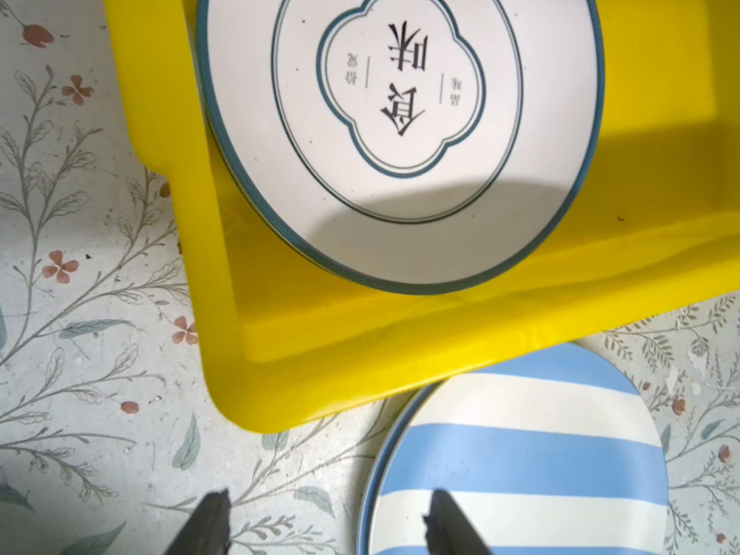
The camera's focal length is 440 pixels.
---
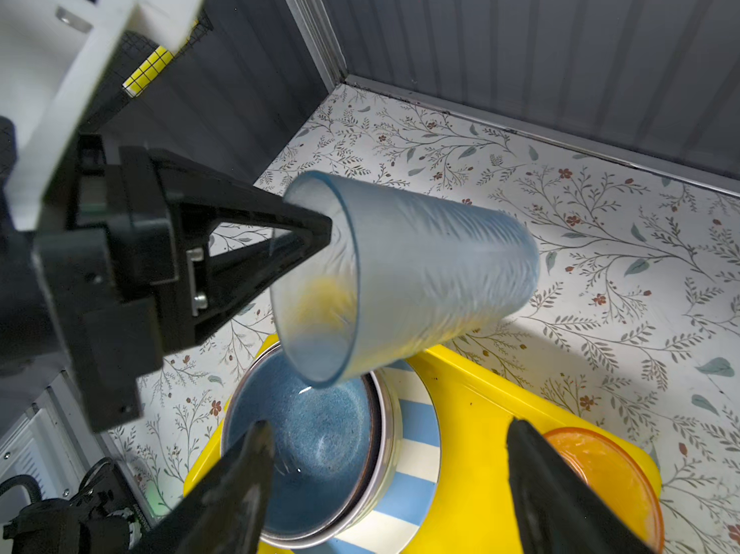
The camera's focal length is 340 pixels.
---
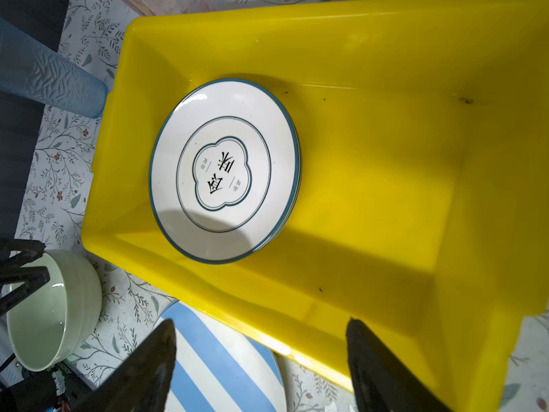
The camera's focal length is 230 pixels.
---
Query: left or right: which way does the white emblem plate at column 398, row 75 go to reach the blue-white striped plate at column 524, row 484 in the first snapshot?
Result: Right.
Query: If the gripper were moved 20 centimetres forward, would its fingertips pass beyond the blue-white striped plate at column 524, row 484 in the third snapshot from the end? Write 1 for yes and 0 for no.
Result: 1
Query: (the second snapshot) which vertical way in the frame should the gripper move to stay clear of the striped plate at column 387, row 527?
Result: Up.
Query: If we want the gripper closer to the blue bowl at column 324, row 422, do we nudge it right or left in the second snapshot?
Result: Left.
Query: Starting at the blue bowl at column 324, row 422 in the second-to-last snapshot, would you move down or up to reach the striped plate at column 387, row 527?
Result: Down.
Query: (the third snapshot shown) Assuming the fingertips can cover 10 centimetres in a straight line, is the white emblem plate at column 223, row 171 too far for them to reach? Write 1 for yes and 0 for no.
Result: 1
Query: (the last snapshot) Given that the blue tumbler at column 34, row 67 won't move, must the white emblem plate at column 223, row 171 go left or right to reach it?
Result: Left.
